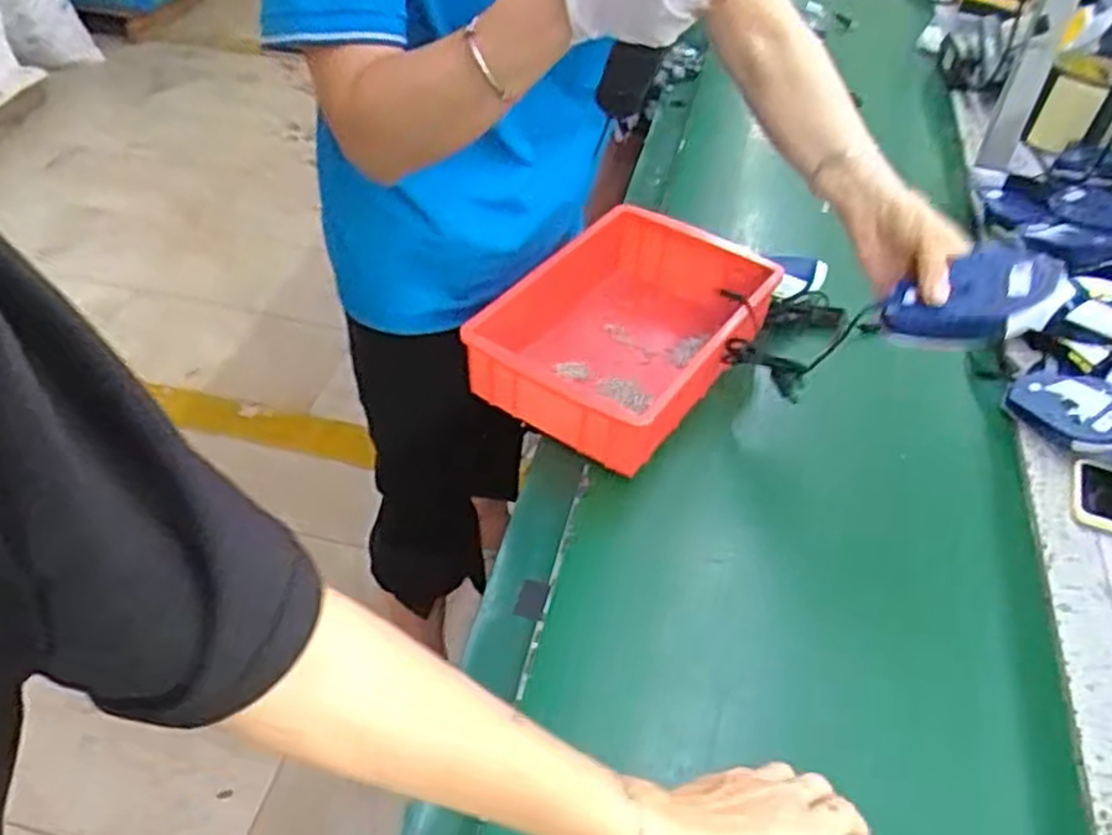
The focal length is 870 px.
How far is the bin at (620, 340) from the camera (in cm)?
89.0
